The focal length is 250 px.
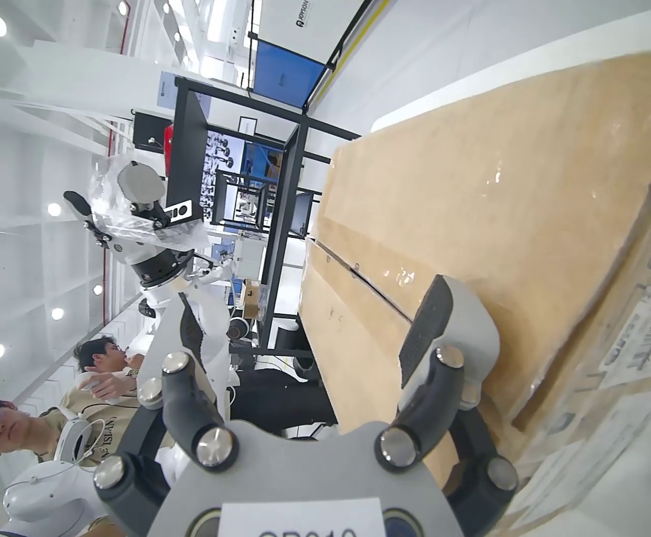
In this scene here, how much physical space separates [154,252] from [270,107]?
1.909 feet

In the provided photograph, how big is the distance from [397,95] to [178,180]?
1.618 meters

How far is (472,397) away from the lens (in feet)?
0.244

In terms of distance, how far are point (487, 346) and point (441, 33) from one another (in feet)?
6.276

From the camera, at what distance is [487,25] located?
3.095ft

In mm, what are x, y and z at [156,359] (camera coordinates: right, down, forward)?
(-53, 29, 83)

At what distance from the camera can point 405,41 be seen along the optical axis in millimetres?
1565

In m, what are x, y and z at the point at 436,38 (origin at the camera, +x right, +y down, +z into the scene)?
(0.706, -1.350, 1.279)

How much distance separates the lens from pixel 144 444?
7.2 cm

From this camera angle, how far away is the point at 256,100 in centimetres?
68.8

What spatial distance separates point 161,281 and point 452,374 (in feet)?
1.310

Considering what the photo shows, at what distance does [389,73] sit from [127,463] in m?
2.337

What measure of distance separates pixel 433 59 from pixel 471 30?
10.65 inches

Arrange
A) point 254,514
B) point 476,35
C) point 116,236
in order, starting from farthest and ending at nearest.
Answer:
1. point 476,35
2. point 116,236
3. point 254,514

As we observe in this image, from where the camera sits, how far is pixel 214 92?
2.143 feet

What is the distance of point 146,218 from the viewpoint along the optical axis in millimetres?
334

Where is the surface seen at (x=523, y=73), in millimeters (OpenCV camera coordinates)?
(230, -220, 237)

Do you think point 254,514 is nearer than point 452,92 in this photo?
Yes

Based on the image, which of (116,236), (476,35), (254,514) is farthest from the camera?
(476,35)

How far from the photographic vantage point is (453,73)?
3.713ft

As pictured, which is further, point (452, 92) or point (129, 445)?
point (452, 92)

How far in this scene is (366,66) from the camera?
2.078 m
